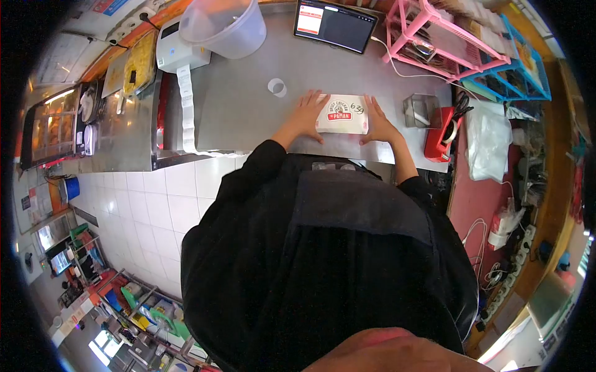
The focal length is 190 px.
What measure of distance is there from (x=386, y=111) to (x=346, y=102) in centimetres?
15.9

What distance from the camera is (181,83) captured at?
0.500m

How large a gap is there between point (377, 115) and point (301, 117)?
21.7cm

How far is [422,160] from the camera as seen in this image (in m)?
0.583

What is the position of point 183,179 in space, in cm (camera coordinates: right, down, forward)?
(-108.4, -11.2, 144.8)

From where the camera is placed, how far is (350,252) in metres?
0.310

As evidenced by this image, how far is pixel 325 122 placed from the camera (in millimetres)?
518

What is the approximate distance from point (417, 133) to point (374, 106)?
0.209m

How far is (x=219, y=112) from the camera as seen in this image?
1.921 feet

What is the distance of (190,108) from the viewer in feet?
1.816

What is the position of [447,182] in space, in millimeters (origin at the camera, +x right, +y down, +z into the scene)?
(697, -46, 743)

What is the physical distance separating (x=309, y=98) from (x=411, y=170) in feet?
1.115

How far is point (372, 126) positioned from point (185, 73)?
2.139ft

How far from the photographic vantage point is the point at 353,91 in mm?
547

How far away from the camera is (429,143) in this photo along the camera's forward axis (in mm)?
552

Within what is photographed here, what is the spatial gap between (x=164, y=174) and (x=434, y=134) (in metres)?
1.978

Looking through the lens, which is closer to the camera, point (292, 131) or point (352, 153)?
point (292, 131)

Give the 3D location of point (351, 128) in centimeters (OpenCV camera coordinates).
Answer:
(13.3, -18.0, 51.8)

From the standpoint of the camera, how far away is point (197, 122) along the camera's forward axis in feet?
1.976

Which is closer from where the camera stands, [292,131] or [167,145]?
[292,131]
